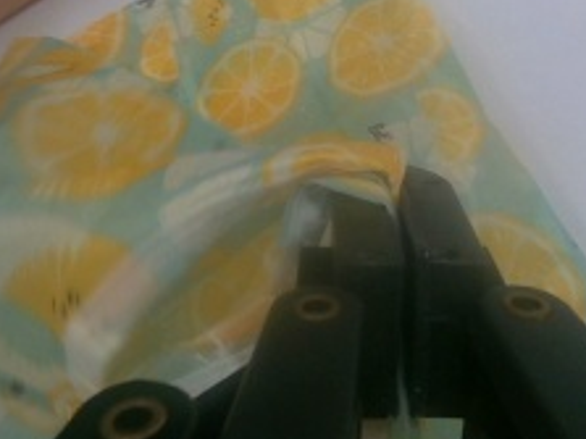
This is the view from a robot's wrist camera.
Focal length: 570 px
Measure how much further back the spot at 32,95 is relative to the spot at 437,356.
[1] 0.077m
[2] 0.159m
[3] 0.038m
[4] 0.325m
2
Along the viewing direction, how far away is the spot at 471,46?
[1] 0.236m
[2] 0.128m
1
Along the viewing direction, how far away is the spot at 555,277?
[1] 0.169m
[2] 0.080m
1
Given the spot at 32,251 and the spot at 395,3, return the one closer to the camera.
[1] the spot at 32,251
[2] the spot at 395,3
1
